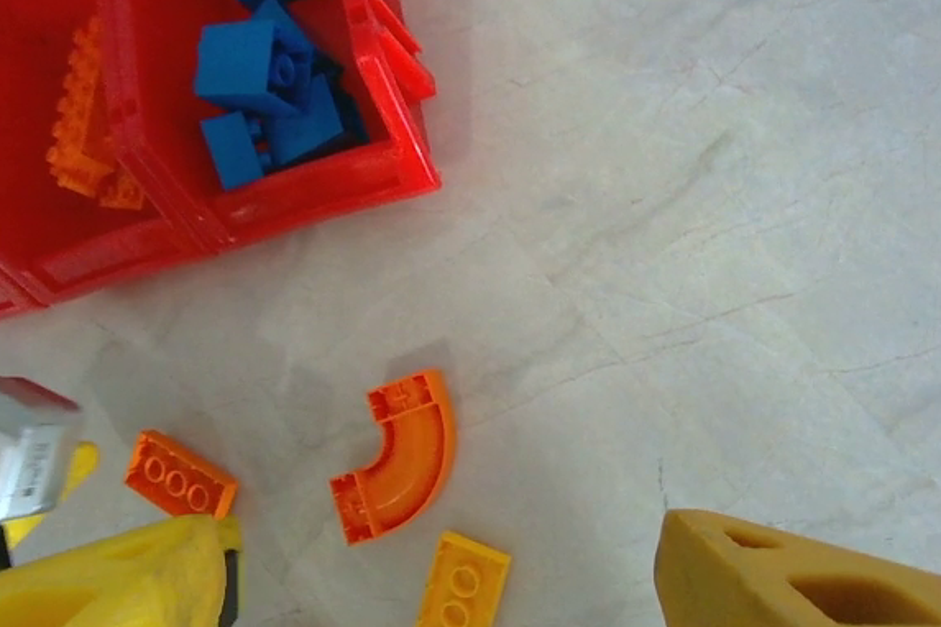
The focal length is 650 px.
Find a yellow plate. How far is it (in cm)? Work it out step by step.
Pixel: (455, 611)
Opposite edges: (423, 605), (493, 625)
Apparent span = sqrt((493 - 423)^2 + (625 - 605)^2) = 73 px
Physical span ≈ 3.2 cm
Distance from the camera = focal length * physical span / apparent span = 650 * 3.2 / 73 = 28.5 cm
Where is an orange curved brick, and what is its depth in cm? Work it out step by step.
Pixel: (404, 457)
Opposite edges: (373, 390), (413, 517)
Apparent span = sqrt((413 - 373)^2 + (517 - 390)^2) = 133 px
Physical span ≈ 6.0 cm
Distance from the camera = focal length * physical span / apparent span = 650 * 6.0 / 133 = 29.3 cm
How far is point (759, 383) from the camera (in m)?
0.254
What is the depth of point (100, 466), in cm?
37.6
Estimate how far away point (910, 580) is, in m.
0.068
